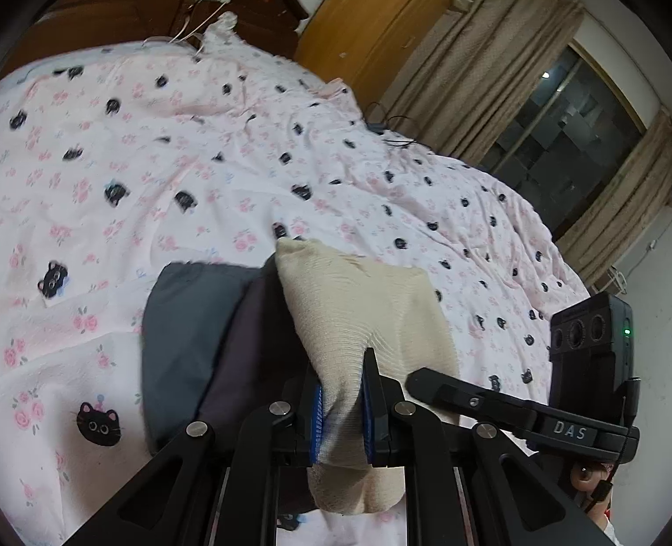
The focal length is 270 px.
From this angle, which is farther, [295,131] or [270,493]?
[295,131]

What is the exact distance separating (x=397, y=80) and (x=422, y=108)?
294 millimetres

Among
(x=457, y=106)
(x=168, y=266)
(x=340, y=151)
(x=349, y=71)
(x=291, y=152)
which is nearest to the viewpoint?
(x=168, y=266)

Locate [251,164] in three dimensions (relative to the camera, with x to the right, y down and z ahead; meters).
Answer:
(-0.135, -0.176, 0.392)

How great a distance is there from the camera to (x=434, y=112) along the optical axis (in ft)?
5.243

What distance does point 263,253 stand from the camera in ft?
0.926

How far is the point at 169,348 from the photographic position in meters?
0.126

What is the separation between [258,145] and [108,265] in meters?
0.382

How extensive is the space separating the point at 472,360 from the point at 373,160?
1.569 feet

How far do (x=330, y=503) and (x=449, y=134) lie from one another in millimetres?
2063

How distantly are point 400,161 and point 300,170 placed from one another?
0.326 meters

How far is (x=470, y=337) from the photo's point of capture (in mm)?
397

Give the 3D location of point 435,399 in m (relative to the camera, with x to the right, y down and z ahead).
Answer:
(0.053, 0.067, 0.126)

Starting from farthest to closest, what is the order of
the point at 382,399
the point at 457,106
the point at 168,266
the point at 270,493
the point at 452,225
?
the point at 457,106 > the point at 452,225 > the point at 168,266 > the point at 382,399 > the point at 270,493

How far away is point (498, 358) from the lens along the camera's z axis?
0.410 metres

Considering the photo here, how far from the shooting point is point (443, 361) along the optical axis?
14.1cm

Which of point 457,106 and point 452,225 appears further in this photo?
point 457,106

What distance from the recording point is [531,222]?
692 millimetres

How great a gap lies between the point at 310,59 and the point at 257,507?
1.604 metres

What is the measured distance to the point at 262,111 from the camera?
1.786ft

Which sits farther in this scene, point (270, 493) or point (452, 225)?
point (452, 225)

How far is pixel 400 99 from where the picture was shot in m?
1.628

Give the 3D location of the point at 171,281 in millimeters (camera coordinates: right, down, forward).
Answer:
(-106, 4, 151)
